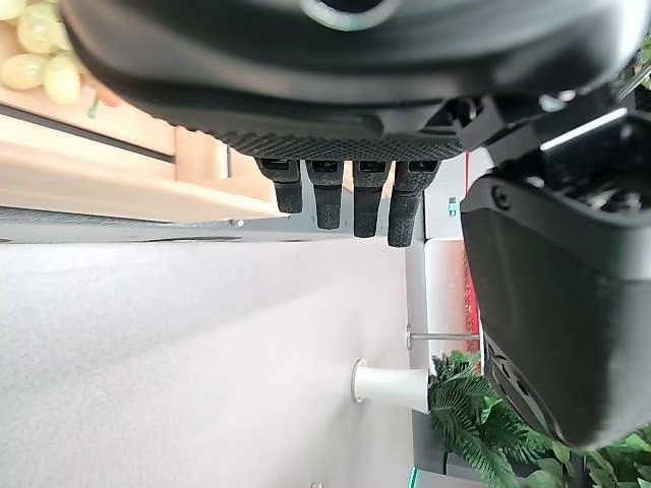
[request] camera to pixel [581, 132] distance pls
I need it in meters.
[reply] 0.055
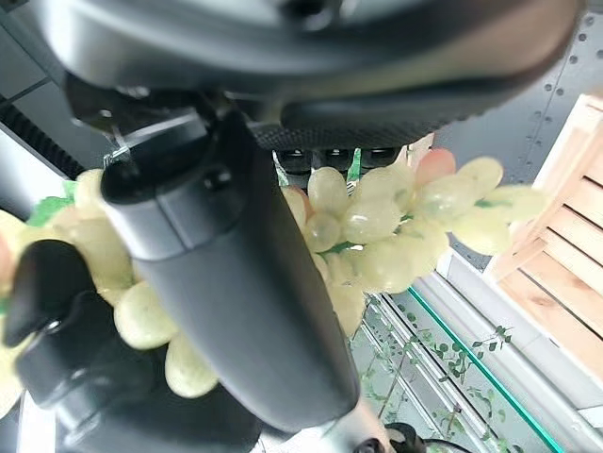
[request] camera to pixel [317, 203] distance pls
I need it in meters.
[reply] 0.114
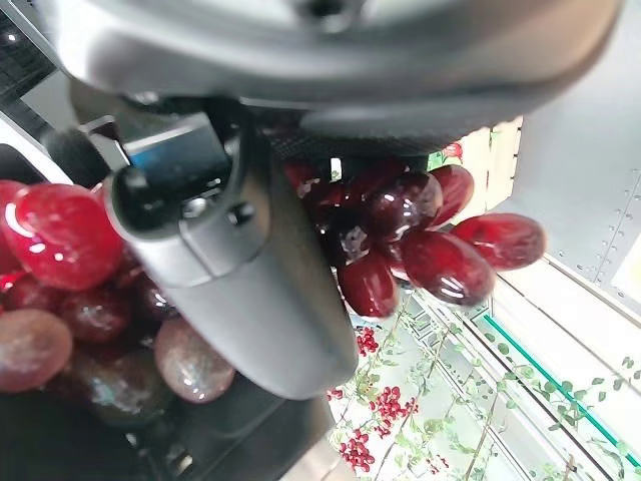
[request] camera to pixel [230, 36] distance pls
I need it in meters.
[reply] 0.038
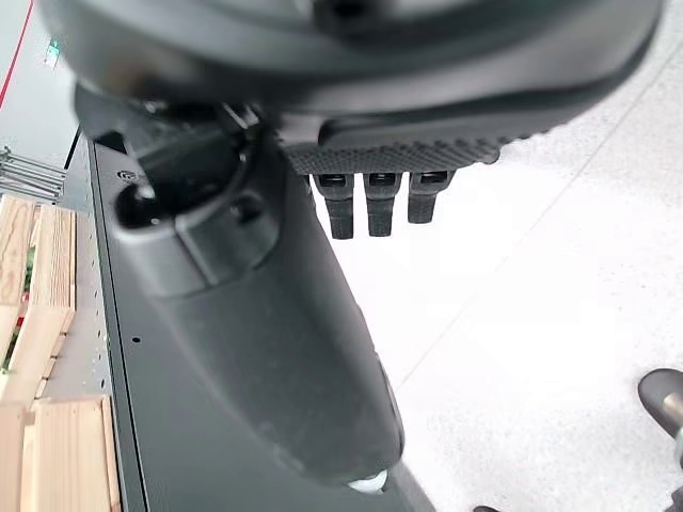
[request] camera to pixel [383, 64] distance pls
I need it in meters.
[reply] 0.041
